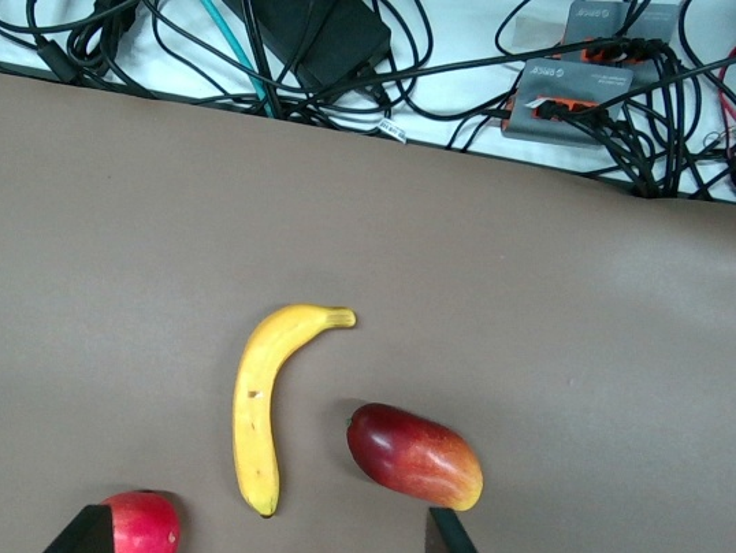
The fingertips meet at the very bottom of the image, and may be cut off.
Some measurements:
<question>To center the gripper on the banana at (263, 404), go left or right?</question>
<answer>left</answer>
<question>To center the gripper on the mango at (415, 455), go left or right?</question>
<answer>right</answer>
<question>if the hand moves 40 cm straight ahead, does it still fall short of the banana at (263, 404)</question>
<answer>no</answer>
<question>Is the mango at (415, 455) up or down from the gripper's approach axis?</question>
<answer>down</answer>
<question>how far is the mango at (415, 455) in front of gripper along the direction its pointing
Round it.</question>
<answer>approx. 25 cm</answer>
